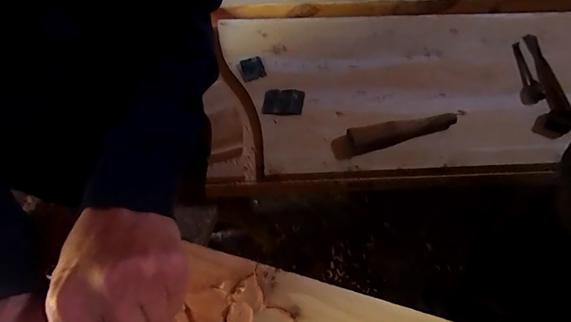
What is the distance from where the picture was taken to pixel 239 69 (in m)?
0.954

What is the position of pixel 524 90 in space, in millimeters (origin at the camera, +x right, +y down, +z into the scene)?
(580, -171, 817)

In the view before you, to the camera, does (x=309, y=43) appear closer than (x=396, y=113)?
No

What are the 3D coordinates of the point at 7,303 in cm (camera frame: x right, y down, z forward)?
(-17.9, 9.1, 21.7)

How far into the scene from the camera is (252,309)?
233 millimetres

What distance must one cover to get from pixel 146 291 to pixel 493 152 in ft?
2.535

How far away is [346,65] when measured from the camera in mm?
938

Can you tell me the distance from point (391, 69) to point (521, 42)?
0.350 metres

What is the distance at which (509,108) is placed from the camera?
0.802 m

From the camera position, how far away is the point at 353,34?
989 millimetres

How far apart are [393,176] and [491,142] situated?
23.9cm

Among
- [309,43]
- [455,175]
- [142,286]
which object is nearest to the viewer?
[142,286]

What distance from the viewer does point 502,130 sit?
2.525ft

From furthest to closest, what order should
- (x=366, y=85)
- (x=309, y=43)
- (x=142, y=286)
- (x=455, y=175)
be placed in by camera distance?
1. (x=309, y=43)
2. (x=366, y=85)
3. (x=455, y=175)
4. (x=142, y=286)

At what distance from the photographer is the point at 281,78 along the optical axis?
35.80 inches

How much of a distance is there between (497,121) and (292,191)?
503mm

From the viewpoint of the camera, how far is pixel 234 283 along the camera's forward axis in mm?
245

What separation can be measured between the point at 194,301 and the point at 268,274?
59 mm

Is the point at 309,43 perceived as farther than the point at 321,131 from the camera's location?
Yes

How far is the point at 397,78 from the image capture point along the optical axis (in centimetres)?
89.9

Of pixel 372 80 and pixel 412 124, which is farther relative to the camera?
pixel 372 80

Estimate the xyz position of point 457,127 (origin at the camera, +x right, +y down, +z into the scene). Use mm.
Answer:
(400, -79, 782)

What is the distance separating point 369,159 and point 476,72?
1.339ft
